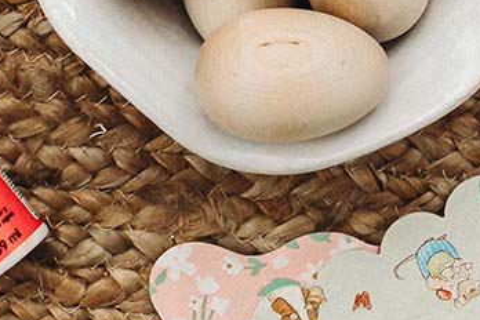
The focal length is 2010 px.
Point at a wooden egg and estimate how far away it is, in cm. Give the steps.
Location: (290, 75)
Opposite edges: (196, 79), (388, 72)
Apparent size = √((388 − 196)² + (79 − 72)²) = 192 px
True size ≈ 6.2 cm
Distance from the camera = focal length × true size ÷ apparent size = 2010 × 6.2 ÷ 192 = 64.9 cm
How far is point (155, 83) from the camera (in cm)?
67.4
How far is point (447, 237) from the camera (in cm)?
75.8
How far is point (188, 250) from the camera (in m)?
0.76
